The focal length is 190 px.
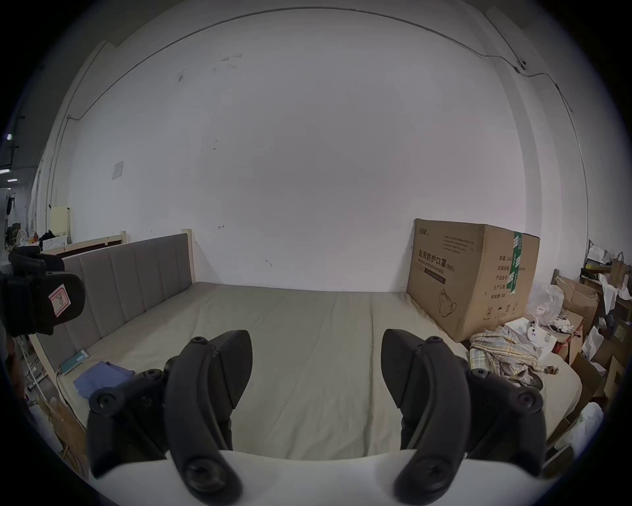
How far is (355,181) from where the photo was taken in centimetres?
105.8

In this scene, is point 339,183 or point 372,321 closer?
point 372,321

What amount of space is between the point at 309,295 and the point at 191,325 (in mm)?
660

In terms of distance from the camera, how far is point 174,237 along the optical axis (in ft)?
3.106

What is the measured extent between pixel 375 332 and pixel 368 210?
703mm

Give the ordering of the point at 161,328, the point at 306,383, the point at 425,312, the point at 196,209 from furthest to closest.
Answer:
the point at 196,209, the point at 425,312, the point at 161,328, the point at 306,383

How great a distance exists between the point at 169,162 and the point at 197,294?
3.367ft

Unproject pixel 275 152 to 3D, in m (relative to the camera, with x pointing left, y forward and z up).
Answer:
(0.252, 1.032, 0.623)

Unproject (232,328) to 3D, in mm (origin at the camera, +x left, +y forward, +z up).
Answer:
(346, 685, -311)

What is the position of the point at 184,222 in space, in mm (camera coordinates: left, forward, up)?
(944, 1116, 220)

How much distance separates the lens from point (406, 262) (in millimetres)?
1144

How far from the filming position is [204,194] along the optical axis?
1081 millimetres

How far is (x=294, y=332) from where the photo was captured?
70.7 centimetres

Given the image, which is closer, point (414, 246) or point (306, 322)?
point (306, 322)

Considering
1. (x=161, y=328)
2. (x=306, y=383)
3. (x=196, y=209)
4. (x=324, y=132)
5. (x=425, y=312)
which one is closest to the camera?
(x=306, y=383)

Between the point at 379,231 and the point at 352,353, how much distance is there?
0.765 metres

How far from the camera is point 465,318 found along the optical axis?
569mm

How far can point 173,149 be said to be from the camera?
1.013 meters

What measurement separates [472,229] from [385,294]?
2.242ft

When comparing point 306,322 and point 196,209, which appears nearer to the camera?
point 306,322

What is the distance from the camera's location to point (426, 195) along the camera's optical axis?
1044 mm

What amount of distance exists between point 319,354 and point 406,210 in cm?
97.2

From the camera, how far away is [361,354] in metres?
0.576
